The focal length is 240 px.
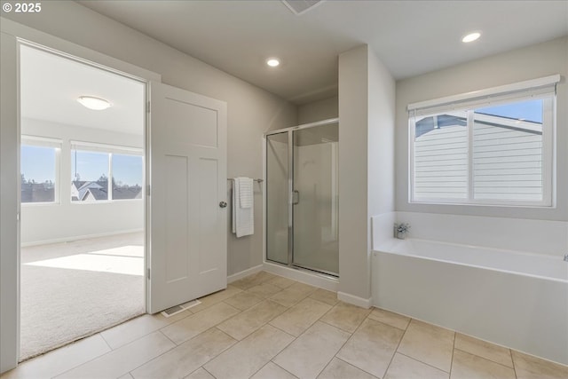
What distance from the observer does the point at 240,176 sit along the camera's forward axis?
9.98 feet

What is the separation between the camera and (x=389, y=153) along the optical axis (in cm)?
281

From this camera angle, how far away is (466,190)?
8.70ft

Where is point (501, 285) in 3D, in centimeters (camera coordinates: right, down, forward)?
(162, 71, 177)

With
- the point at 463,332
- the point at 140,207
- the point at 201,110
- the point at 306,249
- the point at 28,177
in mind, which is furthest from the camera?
the point at 140,207

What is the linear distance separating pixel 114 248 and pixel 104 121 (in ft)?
8.47

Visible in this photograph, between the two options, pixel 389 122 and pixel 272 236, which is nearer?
pixel 389 122

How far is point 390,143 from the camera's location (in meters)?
2.87

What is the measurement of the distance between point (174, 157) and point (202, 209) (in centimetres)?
60

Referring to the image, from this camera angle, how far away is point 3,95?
146 cm

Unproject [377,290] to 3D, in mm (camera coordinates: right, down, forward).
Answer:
(917, 991, 2330)

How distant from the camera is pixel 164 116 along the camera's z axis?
2217 millimetres

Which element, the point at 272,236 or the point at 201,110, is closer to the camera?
the point at 201,110

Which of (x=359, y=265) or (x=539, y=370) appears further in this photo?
(x=359, y=265)

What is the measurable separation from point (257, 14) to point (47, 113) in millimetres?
4712

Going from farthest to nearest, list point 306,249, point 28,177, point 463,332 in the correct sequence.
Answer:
point 28,177, point 306,249, point 463,332

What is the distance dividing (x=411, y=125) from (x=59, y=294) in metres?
4.41

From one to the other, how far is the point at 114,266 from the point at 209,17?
3.41 meters

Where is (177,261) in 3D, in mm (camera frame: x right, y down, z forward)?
(-1037, 697, 2305)

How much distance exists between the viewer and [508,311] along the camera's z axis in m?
1.74

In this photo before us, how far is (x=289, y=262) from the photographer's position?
315 cm

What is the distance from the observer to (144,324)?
78.5 inches

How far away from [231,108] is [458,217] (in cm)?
291
